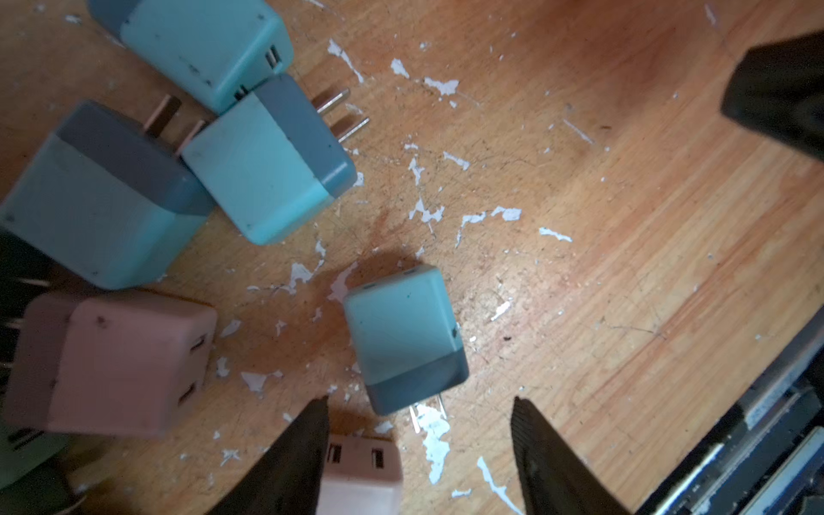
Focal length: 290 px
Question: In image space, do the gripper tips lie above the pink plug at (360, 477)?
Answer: Yes.

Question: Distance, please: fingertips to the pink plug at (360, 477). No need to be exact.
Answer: Something like 4 cm.

